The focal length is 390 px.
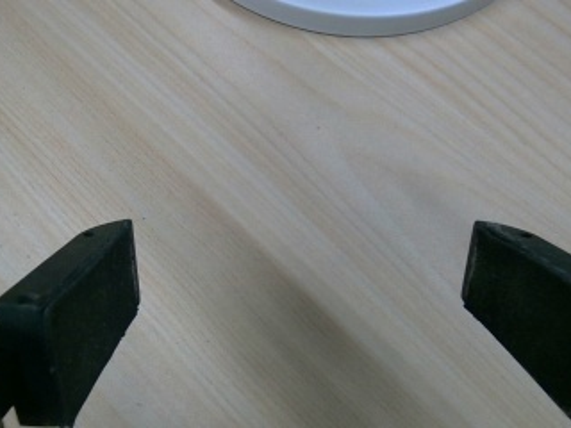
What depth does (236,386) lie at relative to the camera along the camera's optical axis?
5.56 inches

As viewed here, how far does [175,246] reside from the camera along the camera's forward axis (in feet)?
0.495

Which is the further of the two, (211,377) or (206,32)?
(206,32)

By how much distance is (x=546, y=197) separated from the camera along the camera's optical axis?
0.537 ft

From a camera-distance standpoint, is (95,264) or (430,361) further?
(430,361)

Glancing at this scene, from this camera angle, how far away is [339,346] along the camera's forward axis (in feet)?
0.480

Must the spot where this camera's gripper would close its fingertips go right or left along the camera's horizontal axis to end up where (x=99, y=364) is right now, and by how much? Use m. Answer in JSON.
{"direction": "left", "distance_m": 0.040}

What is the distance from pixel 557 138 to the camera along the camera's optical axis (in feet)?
0.556

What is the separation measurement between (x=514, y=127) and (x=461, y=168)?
31 mm

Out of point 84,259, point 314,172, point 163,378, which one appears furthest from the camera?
point 314,172

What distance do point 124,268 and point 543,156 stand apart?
0.558 feet

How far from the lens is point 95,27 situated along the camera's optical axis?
17.0 centimetres

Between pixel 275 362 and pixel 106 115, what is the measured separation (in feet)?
0.403

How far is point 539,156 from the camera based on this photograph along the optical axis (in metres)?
0.167

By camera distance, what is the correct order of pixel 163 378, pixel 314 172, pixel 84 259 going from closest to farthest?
pixel 84 259 < pixel 163 378 < pixel 314 172

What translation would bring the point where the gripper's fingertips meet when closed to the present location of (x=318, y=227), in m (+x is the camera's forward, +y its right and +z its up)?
(0.043, 0.010, 0.001)

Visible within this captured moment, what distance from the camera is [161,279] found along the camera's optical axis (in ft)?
0.485

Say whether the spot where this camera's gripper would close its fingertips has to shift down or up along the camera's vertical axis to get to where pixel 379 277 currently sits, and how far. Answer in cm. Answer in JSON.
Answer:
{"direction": "down", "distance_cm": 1.8}

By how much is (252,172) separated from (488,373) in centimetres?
11.8

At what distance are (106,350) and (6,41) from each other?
0.163 metres

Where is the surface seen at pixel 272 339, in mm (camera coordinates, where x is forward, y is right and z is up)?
(145, -5, -47)

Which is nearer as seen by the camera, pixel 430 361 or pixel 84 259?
pixel 84 259

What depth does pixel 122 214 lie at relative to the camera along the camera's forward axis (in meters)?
0.152

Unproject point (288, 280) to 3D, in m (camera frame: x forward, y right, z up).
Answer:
(0.150, 0.001, -0.026)

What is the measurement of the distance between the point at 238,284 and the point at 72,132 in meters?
0.095

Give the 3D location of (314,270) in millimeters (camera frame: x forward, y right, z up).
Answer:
(152, 11, -22)

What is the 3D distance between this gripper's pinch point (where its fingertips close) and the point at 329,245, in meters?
0.044
